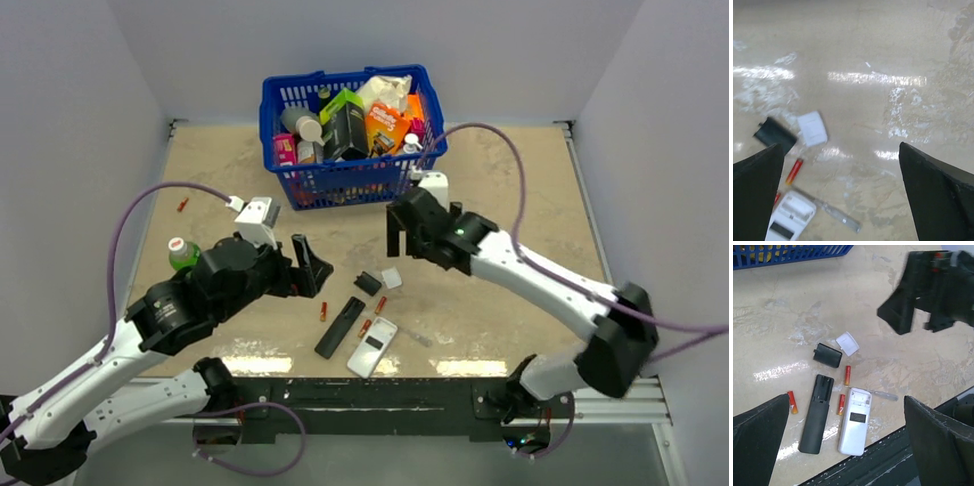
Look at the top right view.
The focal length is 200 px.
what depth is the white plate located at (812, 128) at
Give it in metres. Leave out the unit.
0.29
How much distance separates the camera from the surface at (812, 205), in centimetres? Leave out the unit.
30
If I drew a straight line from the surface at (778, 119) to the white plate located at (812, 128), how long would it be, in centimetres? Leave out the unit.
5
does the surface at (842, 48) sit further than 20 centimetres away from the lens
yes
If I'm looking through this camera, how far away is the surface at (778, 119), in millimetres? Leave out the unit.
291
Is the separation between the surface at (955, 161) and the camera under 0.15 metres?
no
